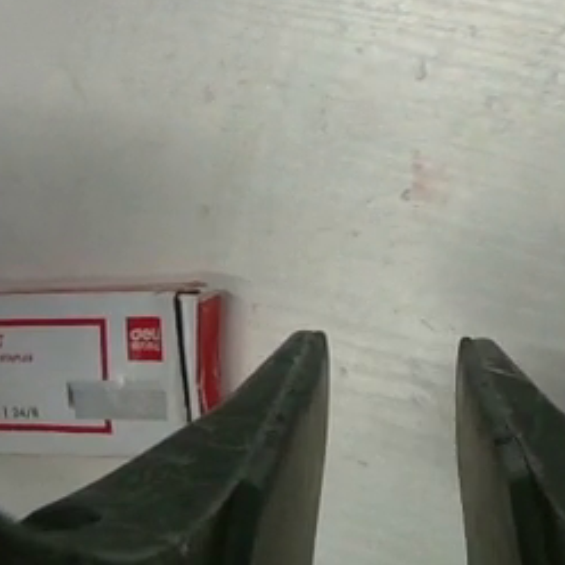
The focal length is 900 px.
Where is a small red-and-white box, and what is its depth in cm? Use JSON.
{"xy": [76, 370], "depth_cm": 20.9}
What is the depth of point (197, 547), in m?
0.062
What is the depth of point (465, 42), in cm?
18.9
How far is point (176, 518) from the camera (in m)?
0.074
